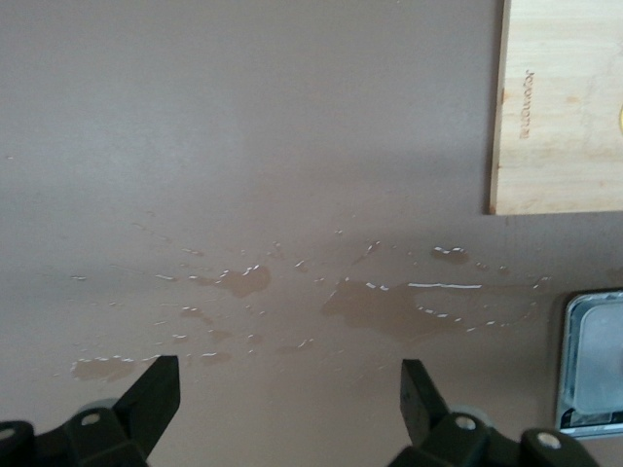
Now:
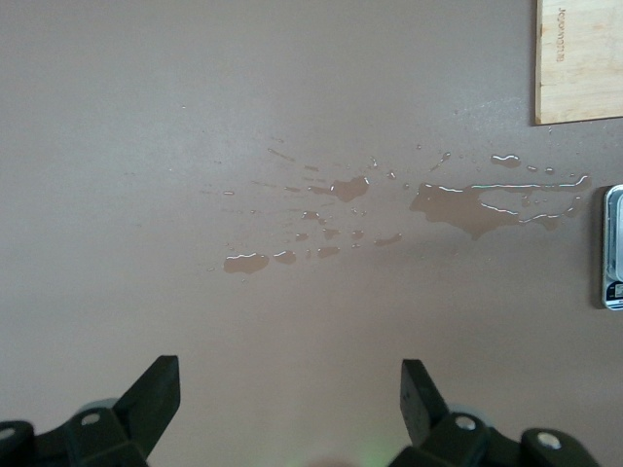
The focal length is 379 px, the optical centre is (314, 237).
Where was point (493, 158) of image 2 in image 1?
[434, 250]
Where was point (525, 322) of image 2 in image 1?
hidden
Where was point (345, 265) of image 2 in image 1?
[238, 374]
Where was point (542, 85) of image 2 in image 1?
[500, 166]
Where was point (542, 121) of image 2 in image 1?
[498, 211]
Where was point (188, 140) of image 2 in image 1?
[17, 205]
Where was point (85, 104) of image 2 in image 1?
out of view
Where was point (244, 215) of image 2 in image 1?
[101, 308]
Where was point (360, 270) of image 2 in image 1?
[258, 382]
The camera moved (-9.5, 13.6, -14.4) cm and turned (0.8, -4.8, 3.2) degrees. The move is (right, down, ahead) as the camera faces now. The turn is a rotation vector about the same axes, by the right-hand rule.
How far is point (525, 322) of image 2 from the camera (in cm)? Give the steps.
Same point in image 1: hidden, so can't triangulate
Depth by eye ≈ 63.2 cm
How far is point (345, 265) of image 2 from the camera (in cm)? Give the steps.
Same point in image 1: (238, 374)
Lens distortion: small
Without the rotation = (238, 374) rotated by (-0.8, 4.8, -3.2) degrees = (278, 381)
Parallax in y = 381 − 265 = 116 px
Pixels from centre = 381 − 237 = 144 px
Depth = (focal length × move down − pixels from centre × move ahead) / parallax = (379 × 13.6 − 144 × (-14.4)) / 116 = (5154.4 − (-2073.6)) / 116 = 7228 / 116 = 62.3 cm
